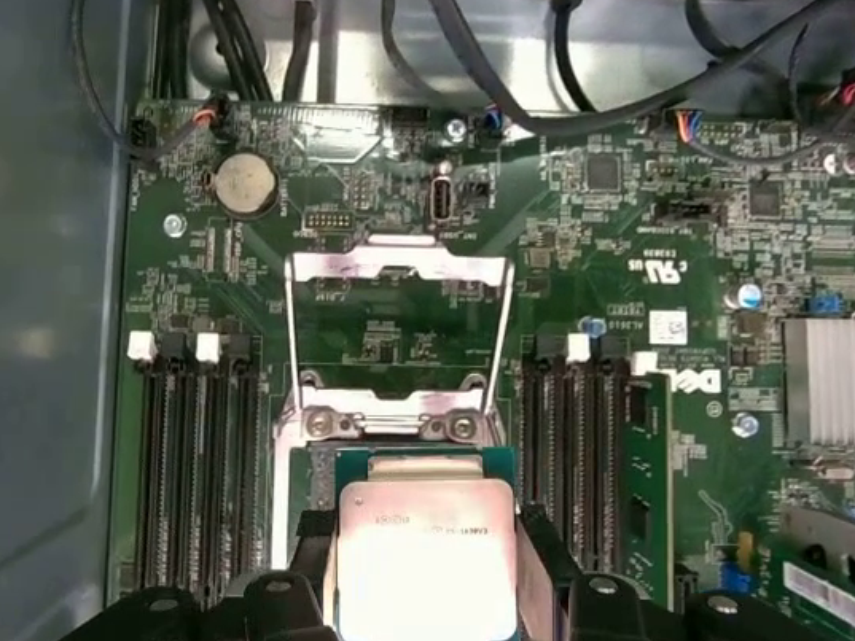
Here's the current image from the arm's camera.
If the round silver coin battery at (242,180) and the cpu at (424,546) swapped places, would the round silver coin battery at (242,180) end up farther left in the picture?
no
To set a block down between the round silver coin battery at (242,180) and the cpu at (424,546) in the image, which side of the cpu at (424,546) should it go on, left or right?
left
After rotating the image 180 degrees, would the round silver coin battery at (242,180) be shown lower than the cpu at (424,546)?
yes
